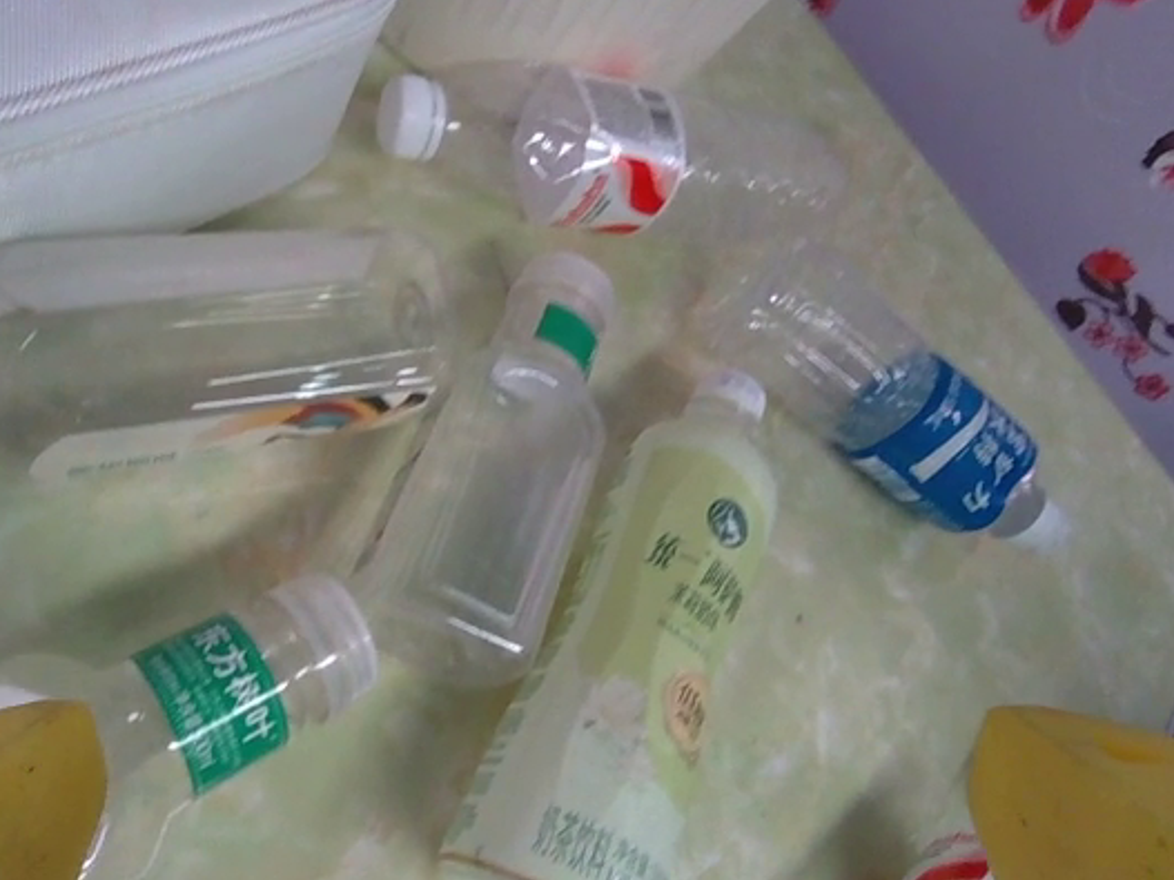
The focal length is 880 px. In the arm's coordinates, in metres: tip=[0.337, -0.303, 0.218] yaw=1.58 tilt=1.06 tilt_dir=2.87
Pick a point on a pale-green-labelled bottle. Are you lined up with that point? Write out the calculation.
Pale-green-labelled bottle: pixel (647, 714)
Spot straight below the gripper: (229, 800)
Error right in the image ~ 0.107 m
Error up in the image ~ 0.026 m
Image right, in the arm's axes = (cos(yaw), sin(yaw)) = (cos(1.58), sin(1.58)) = (-0.009, 1.000)
Image up, in the arm's axes = (-sin(yaw), cos(yaw)) = (-1.000, -0.009)
Move = error right * image right + error up * image up = 0.107 * (-0.009, 1.000) + 0.026 * (-1.000, -0.009) = (-0.027, 0.107) m
Target = tip + move = (0.337, -0.303) + (-0.027, 0.107) = (0.310, -0.196) m
Distance to move = sqrt((-0.027)**2 + 0.107**2) = 0.110 m
Lined up (within 0.02 m)? 0.110 >= 0.02, so no
